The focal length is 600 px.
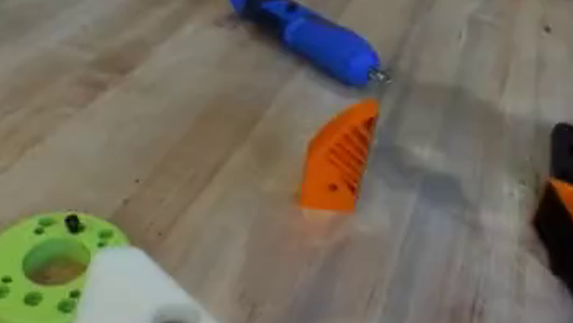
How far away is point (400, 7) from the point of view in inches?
29.91

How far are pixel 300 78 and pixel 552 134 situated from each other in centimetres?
23.5

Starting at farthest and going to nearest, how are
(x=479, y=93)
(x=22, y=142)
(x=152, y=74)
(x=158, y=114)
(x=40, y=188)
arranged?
(x=479, y=93) → (x=152, y=74) → (x=158, y=114) → (x=22, y=142) → (x=40, y=188)

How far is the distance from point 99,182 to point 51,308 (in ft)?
0.43

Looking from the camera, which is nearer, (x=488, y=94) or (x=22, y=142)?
(x=22, y=142)

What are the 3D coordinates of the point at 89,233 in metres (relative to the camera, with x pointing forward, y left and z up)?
(0.362, 0.121, -0.044)

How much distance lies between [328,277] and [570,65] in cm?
44.9

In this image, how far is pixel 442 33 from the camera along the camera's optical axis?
71.0 cm

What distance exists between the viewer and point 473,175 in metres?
0.49

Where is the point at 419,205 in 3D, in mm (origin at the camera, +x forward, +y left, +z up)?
(455, -99, -33)

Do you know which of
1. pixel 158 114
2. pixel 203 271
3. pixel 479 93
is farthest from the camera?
pixel 479 93

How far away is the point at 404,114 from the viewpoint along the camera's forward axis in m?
0.56

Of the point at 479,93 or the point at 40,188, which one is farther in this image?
the point at 479,93

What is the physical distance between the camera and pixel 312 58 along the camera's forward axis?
0.59 m

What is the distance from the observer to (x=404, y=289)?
15.24 inches

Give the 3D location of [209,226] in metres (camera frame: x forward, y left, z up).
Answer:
(0.408, 0.053, -0.045)

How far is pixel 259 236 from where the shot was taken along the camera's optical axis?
1.336ft

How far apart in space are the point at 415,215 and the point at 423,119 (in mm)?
137

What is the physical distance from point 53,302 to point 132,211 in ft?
0.34

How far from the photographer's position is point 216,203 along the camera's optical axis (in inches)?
16.81

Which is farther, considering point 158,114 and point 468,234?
point 158,114

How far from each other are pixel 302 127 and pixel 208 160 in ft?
0.31

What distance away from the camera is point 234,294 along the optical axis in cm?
36.4
